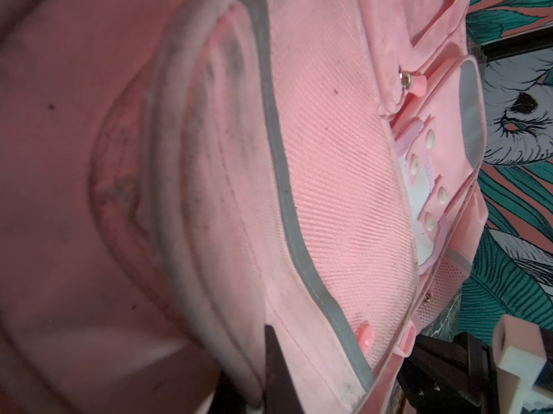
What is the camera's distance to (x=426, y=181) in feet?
0.667

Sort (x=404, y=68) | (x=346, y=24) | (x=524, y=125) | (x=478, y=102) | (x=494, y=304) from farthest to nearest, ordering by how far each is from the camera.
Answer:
(x=494, y=304) → (x=524, y=125) → (x=478, y=102) → (x=404, y=68) → (x=346, y=24)

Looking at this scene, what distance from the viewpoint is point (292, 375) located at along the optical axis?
10.9 cm

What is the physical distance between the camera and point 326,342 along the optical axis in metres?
0.122

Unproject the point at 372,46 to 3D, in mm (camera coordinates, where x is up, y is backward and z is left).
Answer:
(70, -117, -43)

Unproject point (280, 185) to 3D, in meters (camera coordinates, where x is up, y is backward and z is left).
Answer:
(0.007, -0.088, -0.001)

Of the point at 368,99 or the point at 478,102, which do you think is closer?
the point at 368,99

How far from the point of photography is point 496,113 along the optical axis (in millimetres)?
604

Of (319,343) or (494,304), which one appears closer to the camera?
(319,343)

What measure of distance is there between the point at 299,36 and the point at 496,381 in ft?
1.021

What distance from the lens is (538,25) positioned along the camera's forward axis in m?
0.519

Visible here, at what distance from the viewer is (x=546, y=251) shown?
0.579 meters

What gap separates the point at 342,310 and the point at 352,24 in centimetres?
12.2

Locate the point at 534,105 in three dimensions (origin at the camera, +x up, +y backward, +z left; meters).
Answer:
(0.199, -0.564, -0.532)

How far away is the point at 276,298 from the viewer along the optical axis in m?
0.100

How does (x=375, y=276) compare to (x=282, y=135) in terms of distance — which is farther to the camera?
(x=375, y=276)

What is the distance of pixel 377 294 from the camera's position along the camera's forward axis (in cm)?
15.6

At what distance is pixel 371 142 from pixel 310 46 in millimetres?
58

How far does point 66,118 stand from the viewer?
50mm

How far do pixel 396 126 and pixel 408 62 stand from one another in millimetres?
33

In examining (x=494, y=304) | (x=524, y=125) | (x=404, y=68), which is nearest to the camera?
(x=404, y=68)

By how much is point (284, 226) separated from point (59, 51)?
0.255 feet

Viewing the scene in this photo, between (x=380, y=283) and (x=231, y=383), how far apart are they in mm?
116
